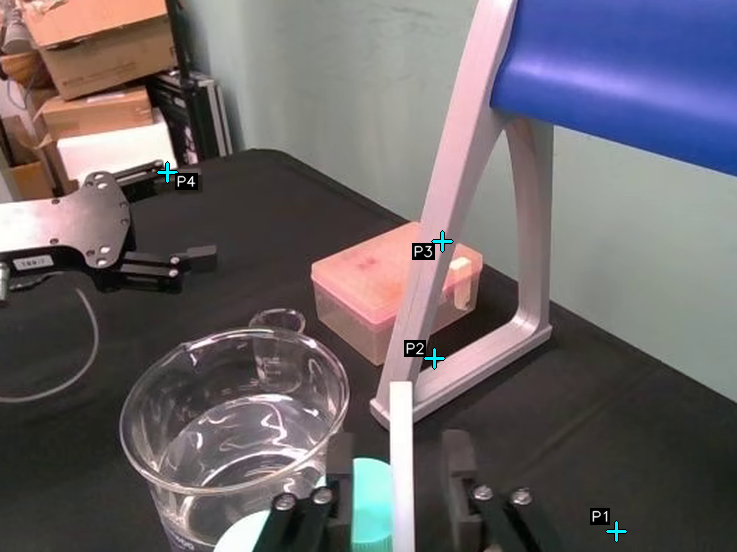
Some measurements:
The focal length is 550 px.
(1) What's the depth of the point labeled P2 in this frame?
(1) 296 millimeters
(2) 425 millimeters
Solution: 2
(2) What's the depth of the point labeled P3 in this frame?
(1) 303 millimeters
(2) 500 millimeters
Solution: 1
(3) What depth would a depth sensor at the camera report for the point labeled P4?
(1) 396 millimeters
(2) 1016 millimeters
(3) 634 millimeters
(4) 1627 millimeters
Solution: 1
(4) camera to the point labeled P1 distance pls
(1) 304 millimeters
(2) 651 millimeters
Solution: 1
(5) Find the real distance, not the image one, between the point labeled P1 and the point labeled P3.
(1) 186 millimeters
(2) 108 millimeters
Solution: 1
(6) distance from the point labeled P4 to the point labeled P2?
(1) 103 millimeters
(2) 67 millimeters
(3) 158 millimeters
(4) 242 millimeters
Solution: 4
